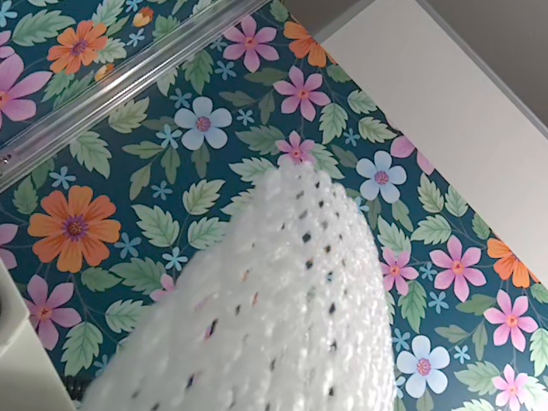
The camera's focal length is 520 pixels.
The camera sees pixel 57,308 at a depth of 77.1 centimeters.
The distance from the camera to pixel 22,22 is 63.0 centimeters.
The camera is separated from pixel 222,159 by 85.3 centimeters.
Pixel 127,271 appears at a camera distance of 79.3 centimeters.
